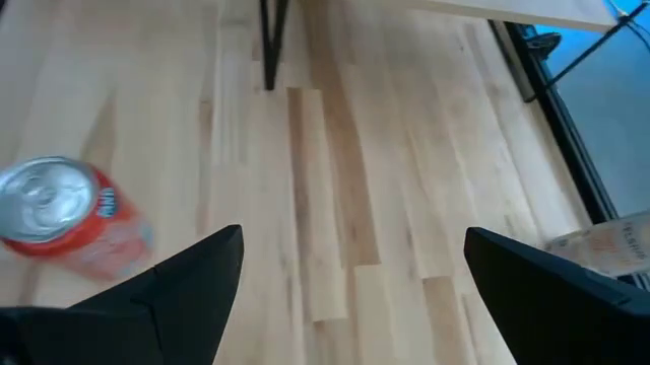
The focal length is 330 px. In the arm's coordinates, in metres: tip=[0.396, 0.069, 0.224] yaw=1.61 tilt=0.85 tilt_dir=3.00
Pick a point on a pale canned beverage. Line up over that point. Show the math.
Pale canned beverage: pixel (607, 247)
Spot straight below the gripper: (292, 311)
Offset right in the image ~ 0.317 m
Offset up in the image ~ 0.063 m
Image right, in the arm's axes = (cos(yaw), sin(yaw)) = (cos(1.61), sin(1.61)) = (-0.039, 0.999)
Image up, in the arm's axes = (-sin(yaw), cos(yaw)) = (-0.999, -0.039)
Move = offset right * image right + offset up * image up = 0.317 * (-0.039, 0.999) + 0.063 * (-0.999, -0.039) = (-0.075, 0.314) m
Goal = tip + move = (0.396, 0.069) + (-0.075, 0.314) = (0.321, 0.383) m
Distance to move = sqrt((-0.075)**2 + 0.314**2) = 0.323 m
Lined up already (within 0.02 m)? 0.323 >= 0.02, so no
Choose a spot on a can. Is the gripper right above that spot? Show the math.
Can: pixel (73, 223)
Spot straight below the gripper: (292, 311)
Offset right in the image ~ -0.143 m
Offset up in the image ~ 0.031 m
Image right, in the arm's axes = (cos(yaw), sin(yaw)) = (cos(1.61), sin(1.61)) = (-0.039, 0.999)
Image up, in the arm's axes = (-sin(yaw), cos(yaw)) = (-0.999, -0.039)
Move = offset right * image right + offset up * image up = -0.143 * (-0.039, 0.999) + 0.031 * (-0.999, -0.039) = (-0.025, -0.144) m
Goal = tip + move = (0.396, 0.069) + (-0.025, -0.144) = (0.371, -0.075) m
Distance to move = sqrt((-0.025)**2 + (-0.144)**2) = 0.146 m
Lined up (within 0.02 m)? 0.146 >= 0.02, so no
